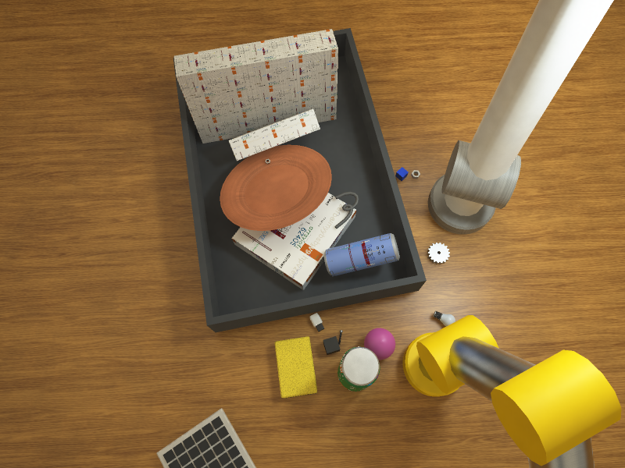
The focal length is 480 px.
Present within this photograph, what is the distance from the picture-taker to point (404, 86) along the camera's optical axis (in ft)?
3.647

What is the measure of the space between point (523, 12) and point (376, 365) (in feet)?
3.160

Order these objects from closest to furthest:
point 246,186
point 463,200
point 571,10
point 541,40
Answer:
1. point 571,10
2. point 541,40
3. point 463,200
4. point 246,186

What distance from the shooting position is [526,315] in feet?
3.014

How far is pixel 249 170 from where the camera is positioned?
0.997 metres

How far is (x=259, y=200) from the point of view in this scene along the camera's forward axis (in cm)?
94.5

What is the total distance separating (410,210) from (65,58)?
89.4 centimetres

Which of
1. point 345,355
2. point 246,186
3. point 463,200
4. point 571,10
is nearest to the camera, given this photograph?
point 571,10

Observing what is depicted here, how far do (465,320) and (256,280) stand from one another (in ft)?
1.344

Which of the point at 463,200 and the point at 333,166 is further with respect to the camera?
the point at 333,166

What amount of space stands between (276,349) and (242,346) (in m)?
0.072

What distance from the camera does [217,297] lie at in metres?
0.936

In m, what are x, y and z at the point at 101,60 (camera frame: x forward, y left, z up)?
(1.151, 0.506, 0.416)

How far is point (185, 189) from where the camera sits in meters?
1.024

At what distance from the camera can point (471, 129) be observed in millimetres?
1069

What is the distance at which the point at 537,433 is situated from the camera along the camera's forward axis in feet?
1.524

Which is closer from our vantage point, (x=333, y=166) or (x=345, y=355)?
(x=345, y=355)

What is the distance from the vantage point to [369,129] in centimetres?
102.9

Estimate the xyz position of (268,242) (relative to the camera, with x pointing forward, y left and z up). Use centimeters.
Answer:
(93.3, 8.6, -1.6)

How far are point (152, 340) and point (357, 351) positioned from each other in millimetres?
402

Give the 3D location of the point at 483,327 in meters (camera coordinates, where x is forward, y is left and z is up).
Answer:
(0.701, -0.249, -0.136)

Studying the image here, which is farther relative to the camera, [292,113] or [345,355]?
[292,113]

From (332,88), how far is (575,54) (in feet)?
1.576
